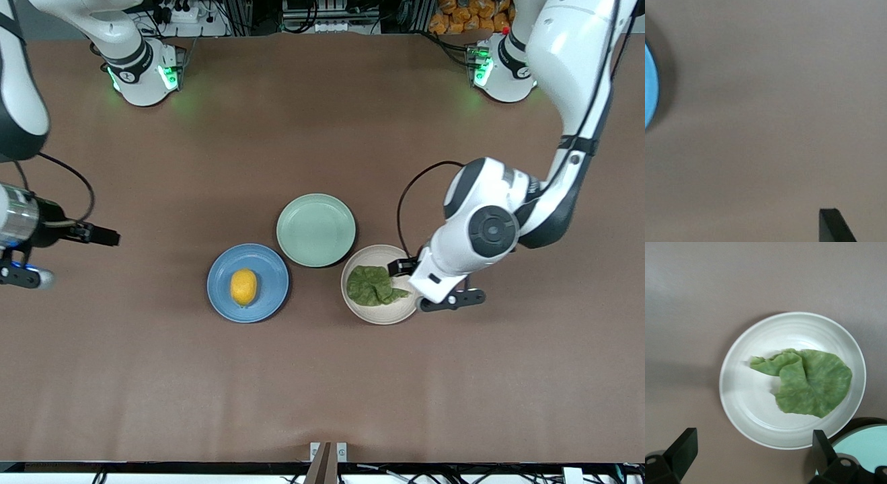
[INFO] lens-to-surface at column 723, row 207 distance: 0.539 metres.
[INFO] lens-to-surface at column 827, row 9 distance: 0.418 metres.
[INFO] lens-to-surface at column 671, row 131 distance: 0.490 metres.
